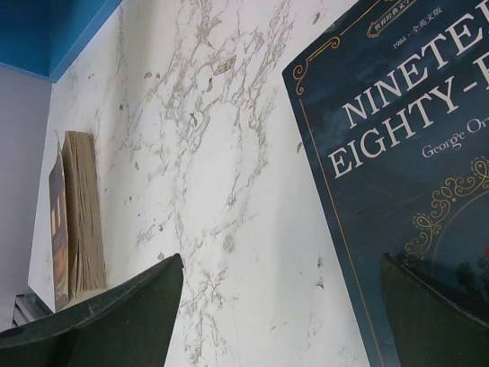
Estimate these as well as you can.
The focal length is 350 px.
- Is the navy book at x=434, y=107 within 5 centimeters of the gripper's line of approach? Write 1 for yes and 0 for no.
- 0
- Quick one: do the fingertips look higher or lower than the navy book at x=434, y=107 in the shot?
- The fingertips are lower in the shot.
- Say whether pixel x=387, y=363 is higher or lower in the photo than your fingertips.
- In the photo, pixel x=387, y=363 appears lower than the fingertips.
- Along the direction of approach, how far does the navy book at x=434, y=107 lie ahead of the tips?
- That'd be 1.8 inches.
